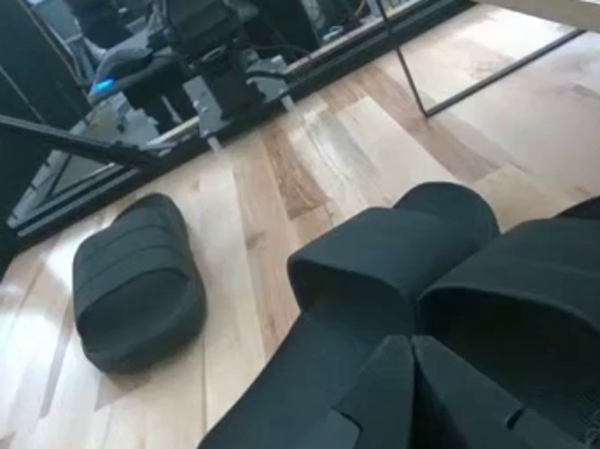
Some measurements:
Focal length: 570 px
- Give the range difference of point x=100, y=280 relative to point x=446, y=388. No need to be exact.
- 37 cm
- Tell me which of point x=494, y=346 and point x=343, y=374 is more distant from the lens.
- point x=343, y=374
- Please report the distance between the lens and point x=518, y=290. No need to be exact.
- 21 cm
- Is point x=338, y=201 set back farther from the camera than point x=438, y=210?
- yes
